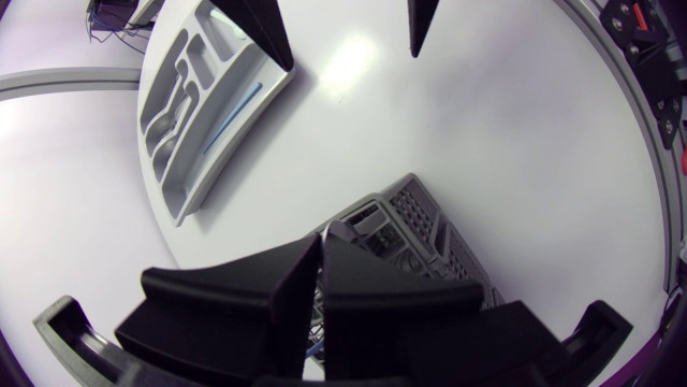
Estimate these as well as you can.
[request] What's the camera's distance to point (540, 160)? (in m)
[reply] approximately 0.170 metres
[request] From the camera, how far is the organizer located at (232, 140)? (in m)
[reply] approximately 0.285 metres
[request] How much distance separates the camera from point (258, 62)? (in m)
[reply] approximately 0.296 metres
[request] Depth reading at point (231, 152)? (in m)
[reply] approximately 0.328 metres
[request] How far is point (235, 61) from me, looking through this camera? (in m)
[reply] approximately 0.276 metres
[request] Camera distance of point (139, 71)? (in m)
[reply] approximately 0.542 metres
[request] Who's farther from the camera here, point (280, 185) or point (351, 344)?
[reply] point (280, 185)
